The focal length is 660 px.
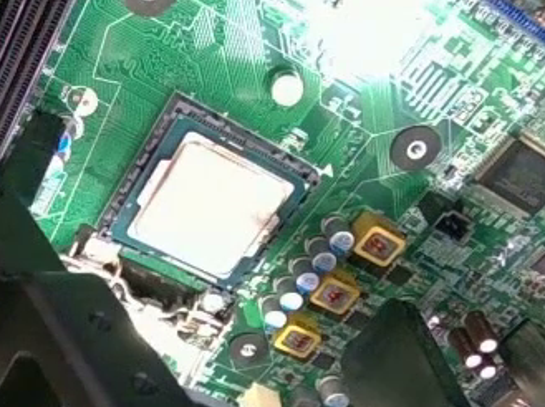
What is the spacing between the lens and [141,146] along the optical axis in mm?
156

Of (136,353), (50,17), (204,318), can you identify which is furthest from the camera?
(204,318)

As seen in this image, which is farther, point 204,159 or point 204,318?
point 204,318

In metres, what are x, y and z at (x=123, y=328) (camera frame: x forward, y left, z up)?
(0.081, 0.019, -0.016)

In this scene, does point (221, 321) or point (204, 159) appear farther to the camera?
point (221, 321)

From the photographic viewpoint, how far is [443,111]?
166 millimetres

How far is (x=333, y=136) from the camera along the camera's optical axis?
165 mm

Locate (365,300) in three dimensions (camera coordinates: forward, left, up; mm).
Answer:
(192, -26, -28)

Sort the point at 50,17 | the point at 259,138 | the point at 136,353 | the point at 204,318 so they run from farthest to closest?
1. the point at 204,318
2. the point at 259,138
3. the point at 50,17
4. the point at 136,353

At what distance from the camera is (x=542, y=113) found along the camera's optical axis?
17.0cm

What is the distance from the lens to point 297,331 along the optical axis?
0.617ft

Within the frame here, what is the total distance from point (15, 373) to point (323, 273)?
4.22 inches

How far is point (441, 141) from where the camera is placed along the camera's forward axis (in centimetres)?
17.0

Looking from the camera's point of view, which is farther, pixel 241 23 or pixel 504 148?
pixel 504 148

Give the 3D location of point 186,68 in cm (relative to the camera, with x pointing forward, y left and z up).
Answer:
(15.1, 2.0, 3.0)

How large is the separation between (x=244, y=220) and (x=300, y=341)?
0.045 metres

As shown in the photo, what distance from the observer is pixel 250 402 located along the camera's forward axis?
20.1 cm

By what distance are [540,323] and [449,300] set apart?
3.1 centimetres

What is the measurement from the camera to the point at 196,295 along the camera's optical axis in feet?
0.593

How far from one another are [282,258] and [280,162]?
30mm

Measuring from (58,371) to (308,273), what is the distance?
10.6 cm

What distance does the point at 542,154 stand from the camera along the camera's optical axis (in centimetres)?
17.4
